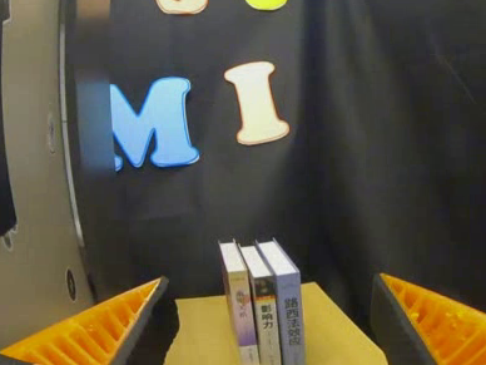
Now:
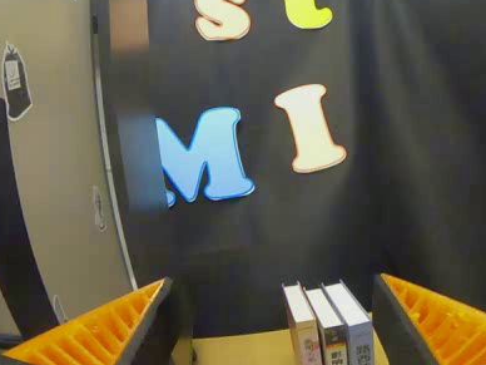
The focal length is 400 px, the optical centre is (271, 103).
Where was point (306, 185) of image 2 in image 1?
[249, 156]
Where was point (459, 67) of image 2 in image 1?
[401, 52]
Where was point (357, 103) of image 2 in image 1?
[303, 82]
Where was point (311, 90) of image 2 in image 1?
[260, 67]
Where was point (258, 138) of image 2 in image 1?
[206, 109]
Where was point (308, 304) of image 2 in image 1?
[241, 257]
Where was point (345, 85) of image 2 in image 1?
[293, 64]
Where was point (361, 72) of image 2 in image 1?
[310, 52]
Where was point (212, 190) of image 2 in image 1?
[158, 156]
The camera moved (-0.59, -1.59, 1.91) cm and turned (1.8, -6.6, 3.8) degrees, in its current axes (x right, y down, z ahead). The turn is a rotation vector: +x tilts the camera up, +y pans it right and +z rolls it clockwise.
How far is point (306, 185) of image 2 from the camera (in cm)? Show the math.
Match in image 1: (249, 156)
Lens distortion: too large to triangulate
Depth by eye: about 37.6 cm
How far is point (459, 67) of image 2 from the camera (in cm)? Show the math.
Match in image 1: (401, 52)
Lens distortion: too large to triangulate
Depth by eye: about 31.2 cm
